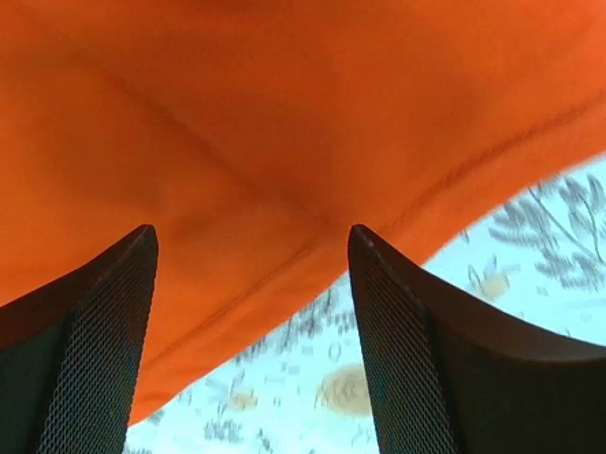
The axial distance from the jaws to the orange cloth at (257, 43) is 3 centimetres.
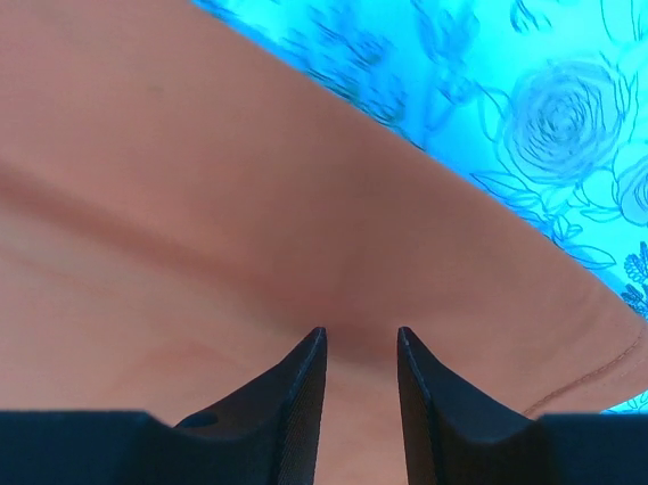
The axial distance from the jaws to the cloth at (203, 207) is 3 centimetres.
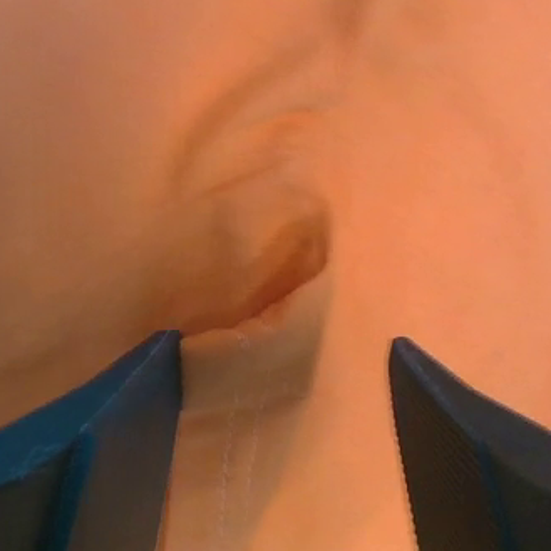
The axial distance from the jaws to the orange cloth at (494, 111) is 7 centimetres.
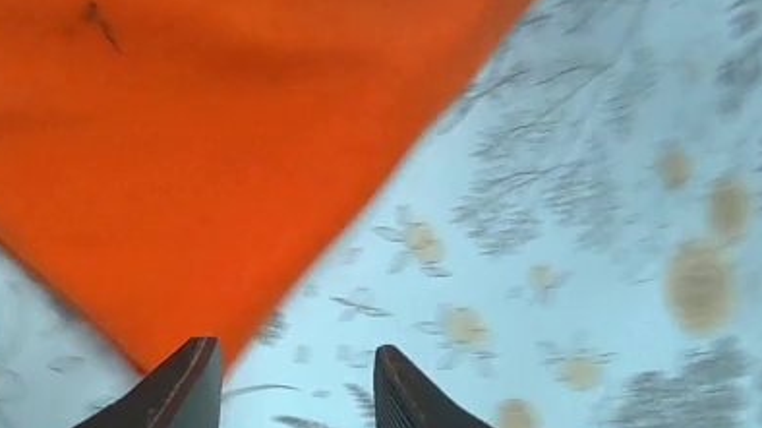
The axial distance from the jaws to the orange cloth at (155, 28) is 11 centimetres.
